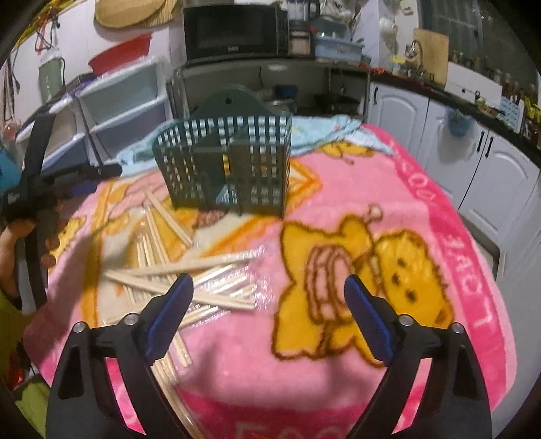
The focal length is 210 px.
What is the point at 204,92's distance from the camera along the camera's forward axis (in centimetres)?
94.3

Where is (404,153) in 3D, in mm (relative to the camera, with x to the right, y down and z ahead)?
(347, -175, 427)

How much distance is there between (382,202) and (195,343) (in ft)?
0.997

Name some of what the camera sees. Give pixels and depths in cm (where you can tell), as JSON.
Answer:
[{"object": "blanket", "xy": [439, 216], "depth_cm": 25.2}, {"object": "basket", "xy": [230, 165], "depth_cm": 23.4}, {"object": "microwave", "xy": [233, 32]}, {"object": "chopsticks", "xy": [194, 263], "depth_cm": 21.3}]

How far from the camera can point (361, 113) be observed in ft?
4.018

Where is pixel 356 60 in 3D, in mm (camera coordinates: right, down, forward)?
(566, -1037, 945)

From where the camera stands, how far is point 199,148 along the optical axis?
8.97 inches

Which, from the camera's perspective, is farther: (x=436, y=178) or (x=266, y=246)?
(x=436, y=178)

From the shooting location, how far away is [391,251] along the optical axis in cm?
22.2

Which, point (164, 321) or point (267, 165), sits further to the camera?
point (267, 165)

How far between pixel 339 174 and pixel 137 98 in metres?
0.744

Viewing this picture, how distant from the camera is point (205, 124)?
0.895ft

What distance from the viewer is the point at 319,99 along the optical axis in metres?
1.194

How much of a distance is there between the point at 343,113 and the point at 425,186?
1051 millimetres

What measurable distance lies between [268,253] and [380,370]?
174 millimetres

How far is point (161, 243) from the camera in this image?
24.7cm

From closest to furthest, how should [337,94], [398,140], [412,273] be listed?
[412,273]
[398,140]
[337,94]

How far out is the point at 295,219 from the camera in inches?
10.61
